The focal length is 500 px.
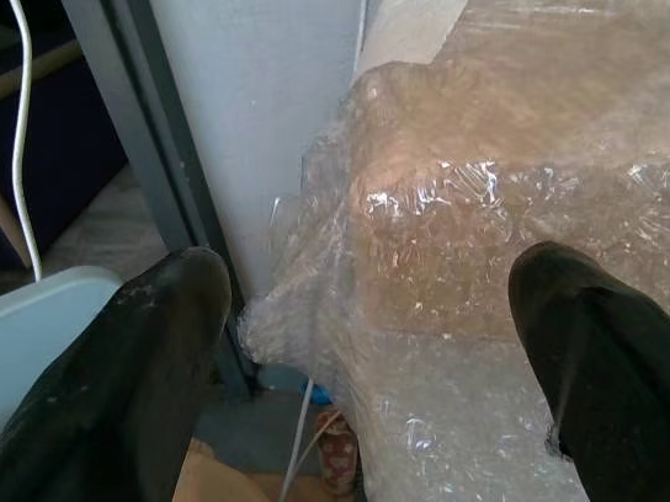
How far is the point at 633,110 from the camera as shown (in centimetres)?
11.2

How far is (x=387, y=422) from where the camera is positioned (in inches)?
6.71

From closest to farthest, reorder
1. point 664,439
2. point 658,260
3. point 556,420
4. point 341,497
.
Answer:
point 664,439 < point 556,420 < point 658,260 < point 341,497

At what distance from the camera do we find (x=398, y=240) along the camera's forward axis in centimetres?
12.3

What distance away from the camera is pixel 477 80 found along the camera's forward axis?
0.126 meters

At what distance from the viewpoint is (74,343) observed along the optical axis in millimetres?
73

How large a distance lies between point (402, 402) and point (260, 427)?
818 mm

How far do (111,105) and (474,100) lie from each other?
0.647 m

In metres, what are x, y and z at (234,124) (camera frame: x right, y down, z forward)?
(-0.146, -0.184, 0.722)

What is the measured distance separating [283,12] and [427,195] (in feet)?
1.907

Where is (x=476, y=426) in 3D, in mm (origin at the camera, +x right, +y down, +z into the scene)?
(44, 55, 155)

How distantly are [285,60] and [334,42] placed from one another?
71 millimetres

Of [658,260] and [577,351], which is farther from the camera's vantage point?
[658,260]

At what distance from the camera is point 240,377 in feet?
3.017

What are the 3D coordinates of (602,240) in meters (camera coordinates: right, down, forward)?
(0.063, -0.002, 0.116)

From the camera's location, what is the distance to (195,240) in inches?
31.99

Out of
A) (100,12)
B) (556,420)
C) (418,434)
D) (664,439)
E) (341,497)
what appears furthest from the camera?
(341,497)

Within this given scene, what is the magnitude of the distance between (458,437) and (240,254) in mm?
726

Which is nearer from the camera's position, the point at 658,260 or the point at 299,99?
the point at 658,260

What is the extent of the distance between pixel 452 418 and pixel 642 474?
9.7cm

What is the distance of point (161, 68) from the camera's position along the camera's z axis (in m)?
0.663

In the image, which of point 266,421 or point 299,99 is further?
point 266,421

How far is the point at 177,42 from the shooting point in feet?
2.142
